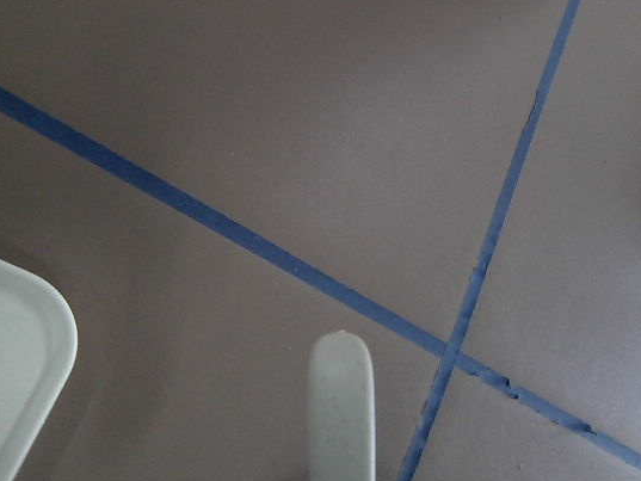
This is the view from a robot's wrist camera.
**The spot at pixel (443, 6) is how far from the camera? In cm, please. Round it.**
36

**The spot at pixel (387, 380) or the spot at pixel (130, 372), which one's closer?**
spot at pixel (130, 372)

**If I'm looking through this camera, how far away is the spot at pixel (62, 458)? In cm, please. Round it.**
24

